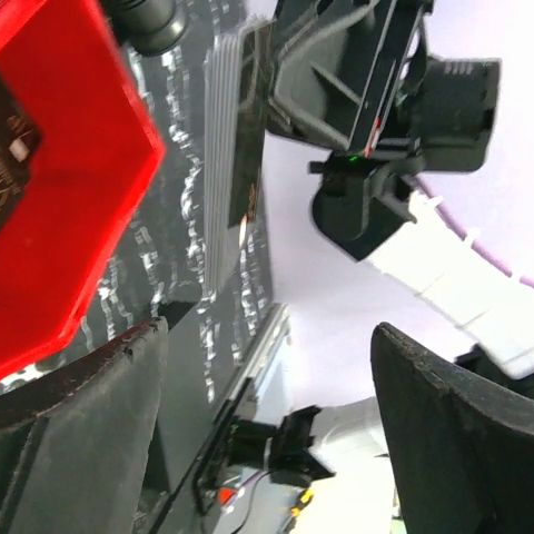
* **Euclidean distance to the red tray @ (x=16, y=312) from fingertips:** 6.0 in.
